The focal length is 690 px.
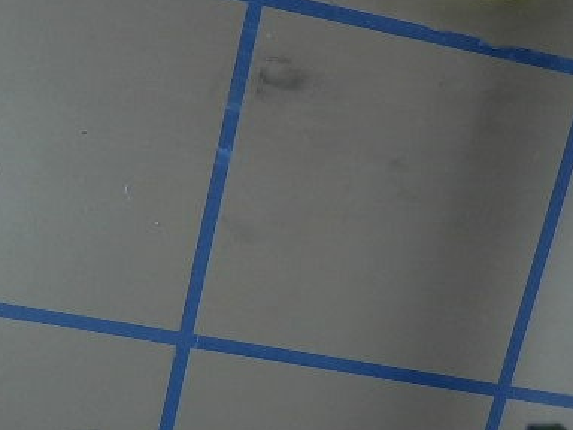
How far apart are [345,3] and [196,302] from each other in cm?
22.6

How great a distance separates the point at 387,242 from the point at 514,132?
11.6 centimetres

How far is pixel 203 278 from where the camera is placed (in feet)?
1.567

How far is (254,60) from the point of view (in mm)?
449

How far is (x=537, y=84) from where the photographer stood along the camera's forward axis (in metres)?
0.477

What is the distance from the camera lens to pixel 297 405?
1.664 feet

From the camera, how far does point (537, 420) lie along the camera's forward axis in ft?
1.753

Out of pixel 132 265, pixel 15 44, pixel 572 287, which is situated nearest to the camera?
pixel 15 44

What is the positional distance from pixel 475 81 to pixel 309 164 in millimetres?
126

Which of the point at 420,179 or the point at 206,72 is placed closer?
the point at 206,72

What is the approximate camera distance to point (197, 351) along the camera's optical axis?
489 millimetres

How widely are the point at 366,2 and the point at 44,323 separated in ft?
1.006

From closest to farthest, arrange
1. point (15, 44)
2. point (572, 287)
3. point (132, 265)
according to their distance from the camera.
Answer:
point (15, 44), point (132, 265), point (572, 287)

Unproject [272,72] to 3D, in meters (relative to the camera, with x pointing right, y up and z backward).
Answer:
(-0.009, 0.094, -0.452)

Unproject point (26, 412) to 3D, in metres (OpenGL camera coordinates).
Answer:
(-0.183, -0.139, -0.483)

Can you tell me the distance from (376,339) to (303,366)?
5.6 centimetres

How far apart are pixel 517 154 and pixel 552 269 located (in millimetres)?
90

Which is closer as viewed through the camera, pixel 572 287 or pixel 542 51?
pixel 542 51

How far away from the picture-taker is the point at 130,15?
433 mm

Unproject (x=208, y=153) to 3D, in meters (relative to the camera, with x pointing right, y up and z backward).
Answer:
(-0.052, 0.041, -0.459)

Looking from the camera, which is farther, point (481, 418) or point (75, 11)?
point (481, 418)

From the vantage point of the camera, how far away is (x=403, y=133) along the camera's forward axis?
47.3 cm

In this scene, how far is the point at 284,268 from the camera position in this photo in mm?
483
